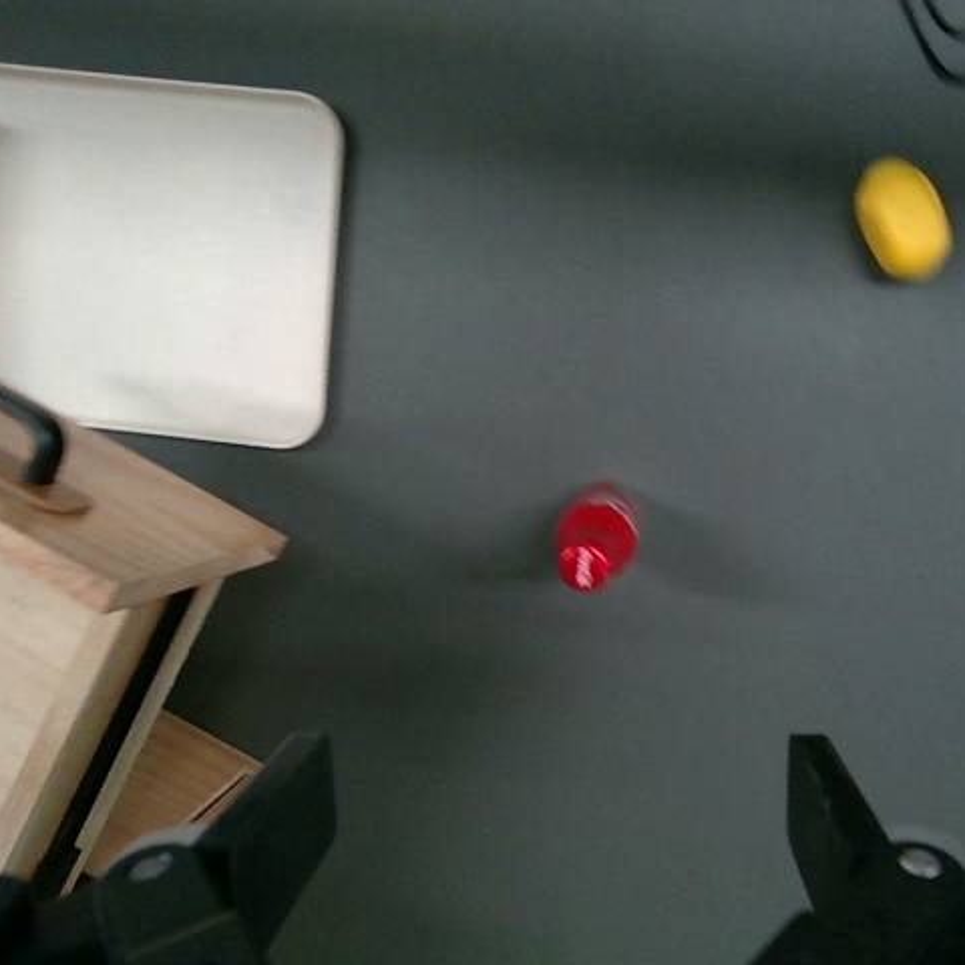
[request] A card covers exactly one half of the image, left or right. Which half must it be if the yellow fruit @ <901, 212> is showing?
[reply] left
[request] Suppose the yellow fruit @ <901, 212> leans over sideways onto the red bottle @ <598, 533>. Which side of the yellow fruit @ <901, 212> should be propped, right or left, camera's view?
[reply] left
[request] Printing this photo line by line beginning at the top, would the yellow fruit @ <901, 212> start printing later than the red bottle @ <598, 533>?
[reply] no
